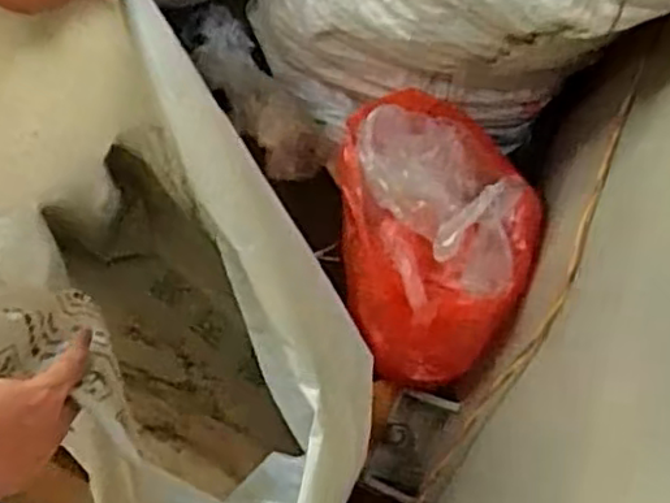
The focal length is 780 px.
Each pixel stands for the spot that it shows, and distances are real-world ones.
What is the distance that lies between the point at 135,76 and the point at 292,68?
37.2 centimetres

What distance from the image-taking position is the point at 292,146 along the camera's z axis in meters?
0.92

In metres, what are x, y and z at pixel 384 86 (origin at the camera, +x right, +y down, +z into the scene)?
(0.055, -0.185, 0.858)

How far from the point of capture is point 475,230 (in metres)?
0.79

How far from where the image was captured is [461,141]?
2.727 feet

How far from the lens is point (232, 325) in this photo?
0.90 m

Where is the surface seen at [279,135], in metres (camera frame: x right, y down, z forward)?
(-0.066, -0.137, 0.906)

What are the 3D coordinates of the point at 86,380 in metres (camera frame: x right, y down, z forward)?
(-0.155, 0.079, 0.482)

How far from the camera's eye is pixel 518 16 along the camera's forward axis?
2.060 feet

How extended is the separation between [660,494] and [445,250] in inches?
10.59

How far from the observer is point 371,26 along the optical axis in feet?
2.41

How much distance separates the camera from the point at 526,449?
736mm

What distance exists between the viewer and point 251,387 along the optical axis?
877mm

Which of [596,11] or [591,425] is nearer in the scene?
[596,11]

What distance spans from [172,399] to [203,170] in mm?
357

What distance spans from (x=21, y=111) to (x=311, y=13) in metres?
0.35

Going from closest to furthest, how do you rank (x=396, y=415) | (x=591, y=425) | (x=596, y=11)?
(x=596, y=11), (x=591, y=425), (x=396, y=415)

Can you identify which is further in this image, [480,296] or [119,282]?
[119,282]

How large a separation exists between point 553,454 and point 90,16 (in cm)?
54.1

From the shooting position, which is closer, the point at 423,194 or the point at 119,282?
the point at 423,194

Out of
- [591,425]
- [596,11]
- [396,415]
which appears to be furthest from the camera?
[396,415]

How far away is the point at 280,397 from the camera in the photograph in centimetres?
59.1

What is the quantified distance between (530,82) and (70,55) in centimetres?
51.4
